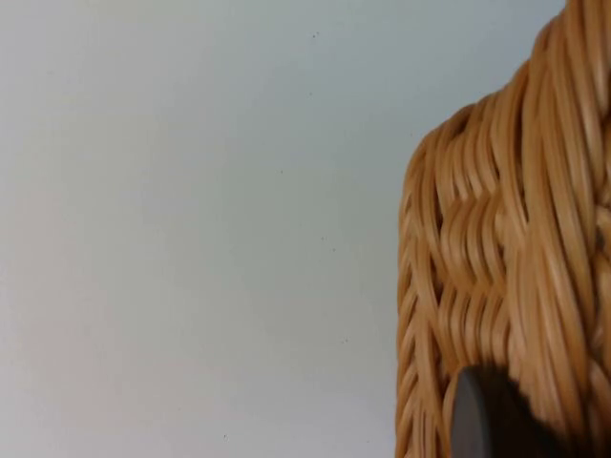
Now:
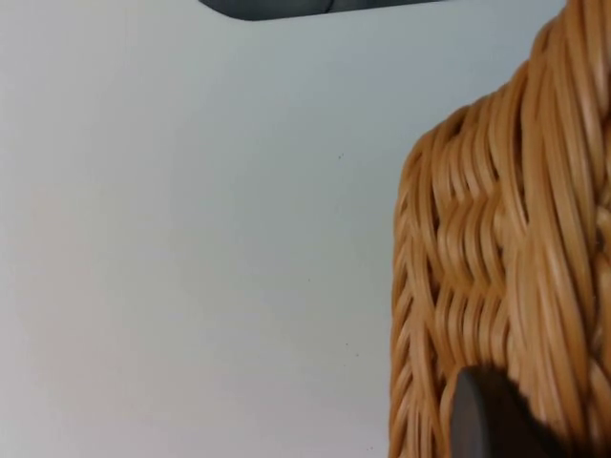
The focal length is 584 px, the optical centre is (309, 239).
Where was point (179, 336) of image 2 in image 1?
[143, 229]
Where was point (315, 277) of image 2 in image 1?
[287, 168]
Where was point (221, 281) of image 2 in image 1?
[186, 172]
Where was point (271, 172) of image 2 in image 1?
[237, 52]
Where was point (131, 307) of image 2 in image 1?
[89, 199]
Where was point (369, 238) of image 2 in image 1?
[345, 126]
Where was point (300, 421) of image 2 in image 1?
[273, 314]
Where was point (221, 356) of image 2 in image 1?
[189, 250]
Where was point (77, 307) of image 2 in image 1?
[31, 199]
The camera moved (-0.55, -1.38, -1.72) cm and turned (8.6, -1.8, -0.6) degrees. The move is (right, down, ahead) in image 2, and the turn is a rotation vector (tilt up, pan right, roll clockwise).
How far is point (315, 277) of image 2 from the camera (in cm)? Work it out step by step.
Match in image 1: (287, 168)
Lens distortion: small
With the camera's turn undone = (287, 168) rotated by (-8.6, 1.8, 0.6) degrees = (306, 256)
Parallax in y = 256 − 277 = -21 px
Pixels from centre = 256 − 239 = 17 px
Depth = (focal length × move down − pixels from centre × move ahead) ÷ parallax = (584 × (-1.38) − 17 × (-1.72)) ÷ (-21) = (-805.92 − (-29.24)) ÷ (-21) = -776.68 ÷ (-21) = 37.0 cm
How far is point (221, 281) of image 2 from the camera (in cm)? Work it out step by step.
Match in image 1: (186, 172)
Lens distortion: small
With the camera's turn undone = (186, 172) rotated by (-8.6, 1.8, 0.6) degrees = (206, 259)
Parallax in y = 259 − 281 = -22 px
Pixels from centre = 259 − 239 = 20 px
Depth = (focal length × move down − pixels from centre × move ahead) ÷ parallax = (584 × (-1.38) − 20 × (-1.72)) ÷ (-22) = (-805.92 − (-34.4)) ÷ (-22) = -771.52 ÷ (-22) = 35.1 cm
